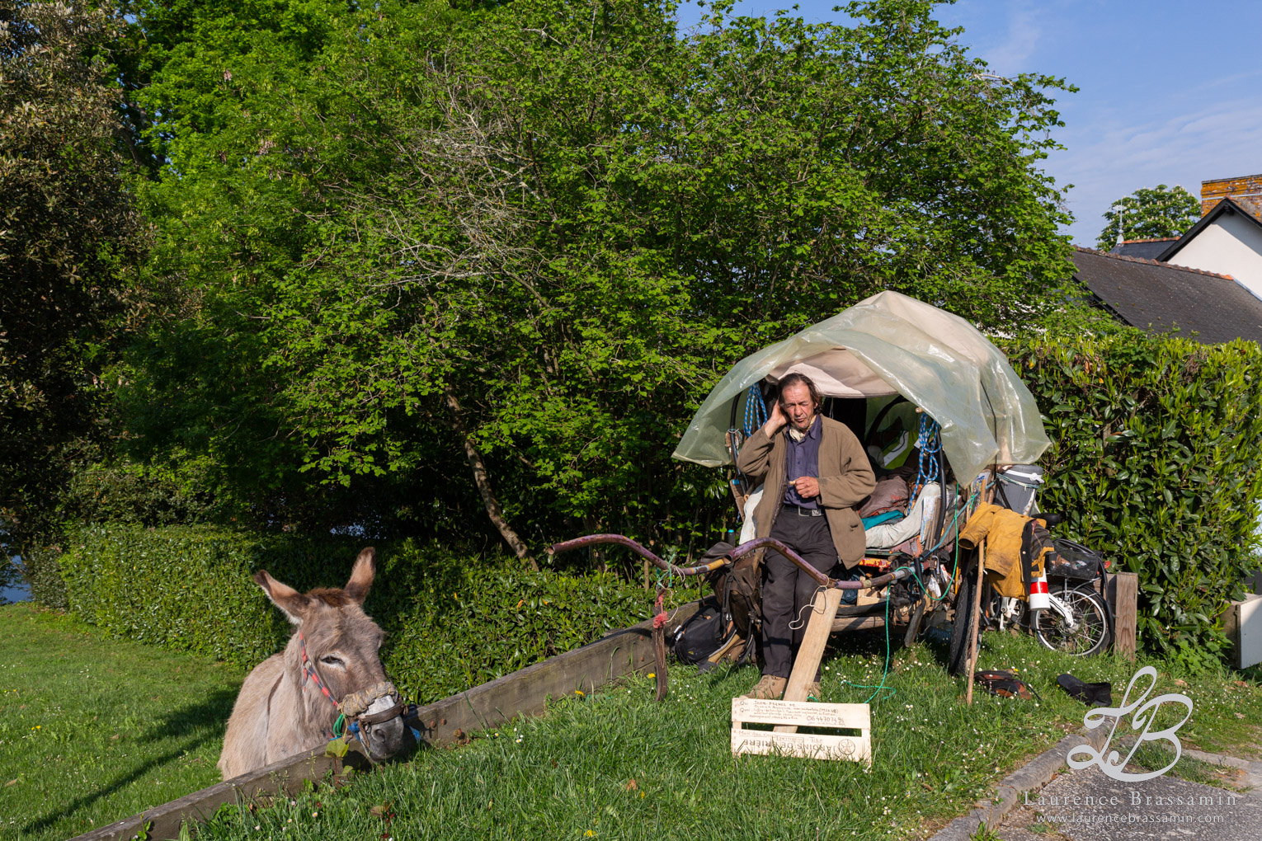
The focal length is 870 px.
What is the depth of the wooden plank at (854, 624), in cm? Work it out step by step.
Edge pixels: (832, 625), (884, 621)
Physical size ≈ 36.0 cm
Size in the image = √((884 - 832)² + (625 - 621)²) = 52 px
Distance from the camera = focal length × physical size / size in the image = 870 × 36.0 / 52 = 602.3 cm
